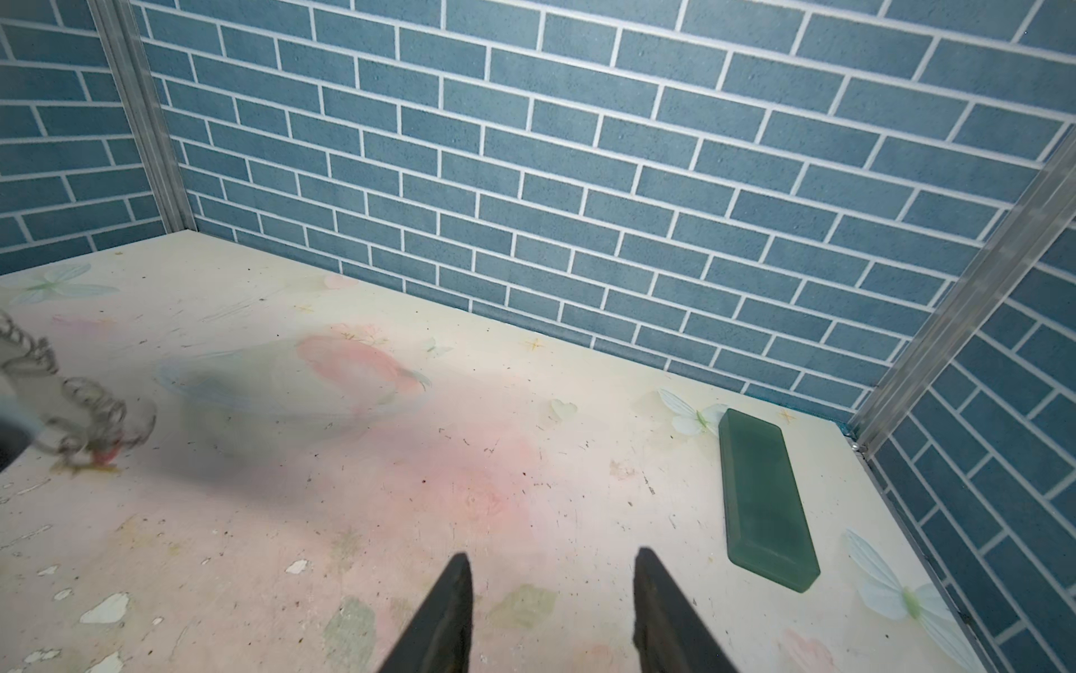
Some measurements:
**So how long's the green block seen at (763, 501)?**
around 0.195 m

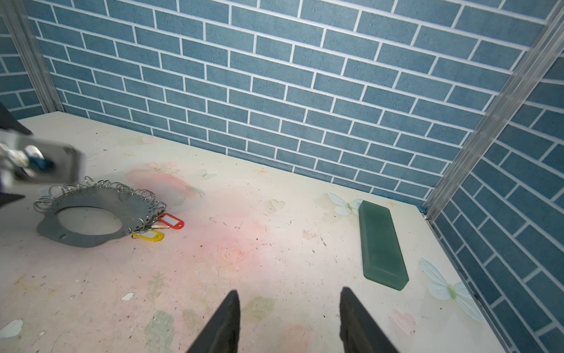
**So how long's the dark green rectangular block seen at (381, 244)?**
around 0.192 m

